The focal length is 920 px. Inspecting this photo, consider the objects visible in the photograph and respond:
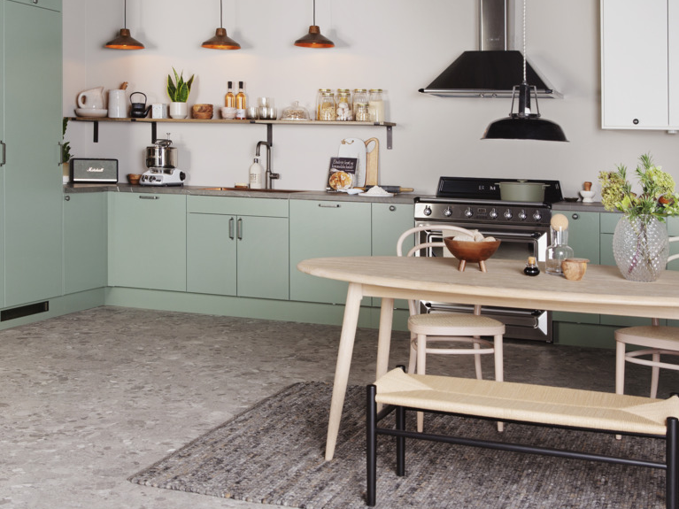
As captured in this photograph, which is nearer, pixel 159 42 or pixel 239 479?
pixel 239 479

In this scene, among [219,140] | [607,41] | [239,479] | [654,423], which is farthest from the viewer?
[219,140]

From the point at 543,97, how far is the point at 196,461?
372 centimetres

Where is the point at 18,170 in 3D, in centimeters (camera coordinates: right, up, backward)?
(-203, 53, -576)

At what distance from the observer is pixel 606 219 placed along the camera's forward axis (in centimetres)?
555

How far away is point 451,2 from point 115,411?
145 inches

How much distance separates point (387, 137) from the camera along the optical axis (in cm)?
650

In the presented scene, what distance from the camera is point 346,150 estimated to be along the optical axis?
21.7 feet

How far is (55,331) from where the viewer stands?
5838 millimetres

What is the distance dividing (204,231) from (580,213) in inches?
100

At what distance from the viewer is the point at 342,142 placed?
21.7 ft

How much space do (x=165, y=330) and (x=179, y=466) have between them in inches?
103

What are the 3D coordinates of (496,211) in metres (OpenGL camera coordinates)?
(0.97, 0.27, -5.76)

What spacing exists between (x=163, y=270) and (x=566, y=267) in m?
3.84

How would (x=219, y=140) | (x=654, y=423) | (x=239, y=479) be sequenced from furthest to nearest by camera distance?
(x=219, y=140) → (x=239, y=479) → (x=654, y=423)

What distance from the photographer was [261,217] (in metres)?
6.33

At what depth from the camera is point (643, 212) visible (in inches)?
135

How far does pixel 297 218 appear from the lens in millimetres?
6243

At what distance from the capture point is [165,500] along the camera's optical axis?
3.11 meters

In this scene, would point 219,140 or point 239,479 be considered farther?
point 219,140

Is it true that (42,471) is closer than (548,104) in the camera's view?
Yes

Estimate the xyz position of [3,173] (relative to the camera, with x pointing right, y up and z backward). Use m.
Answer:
(-2.08, 0.50, -5.62)

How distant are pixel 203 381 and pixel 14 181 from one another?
2.04 metres
